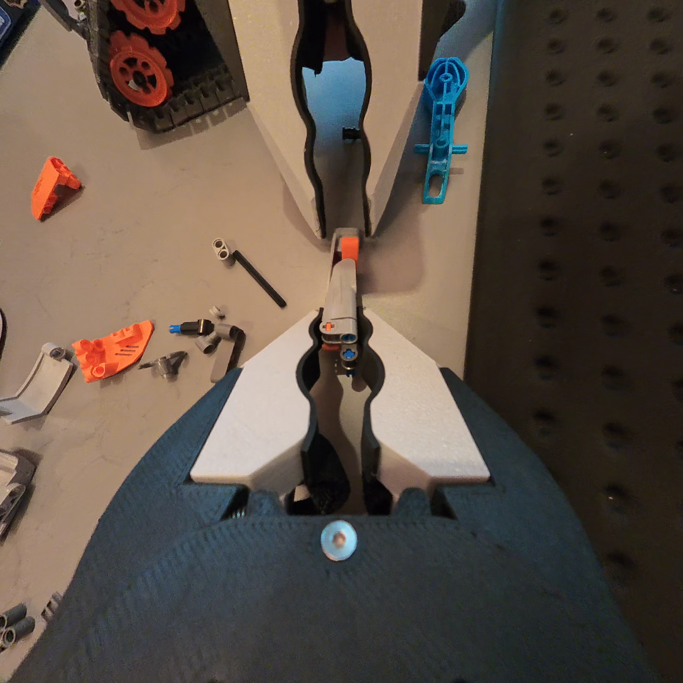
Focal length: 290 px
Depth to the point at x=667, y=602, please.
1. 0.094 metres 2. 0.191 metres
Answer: 1.
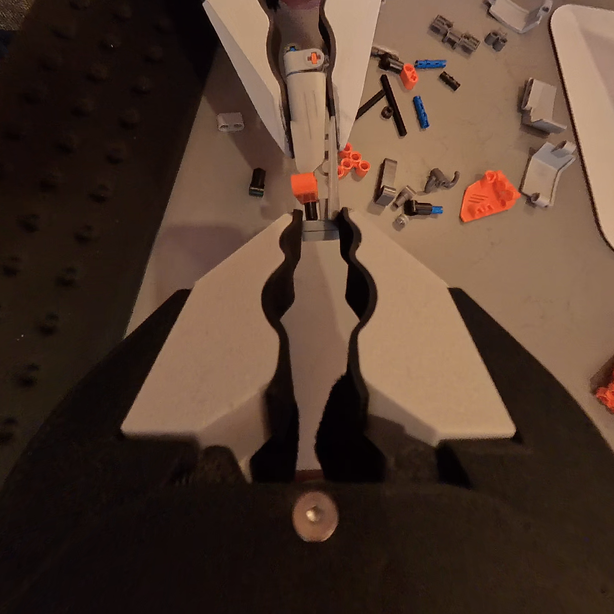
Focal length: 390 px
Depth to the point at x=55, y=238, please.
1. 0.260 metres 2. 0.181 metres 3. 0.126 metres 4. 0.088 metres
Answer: 2.
